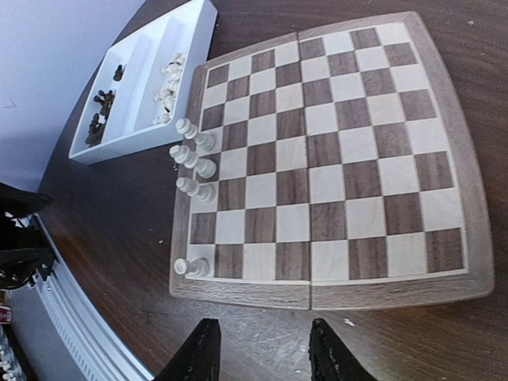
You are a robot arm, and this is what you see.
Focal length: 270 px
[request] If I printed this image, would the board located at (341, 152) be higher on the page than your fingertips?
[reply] yes
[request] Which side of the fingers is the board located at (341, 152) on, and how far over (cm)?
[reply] 6.7 centimeters right
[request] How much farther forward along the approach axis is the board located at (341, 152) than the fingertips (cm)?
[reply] 14.5 centimeters
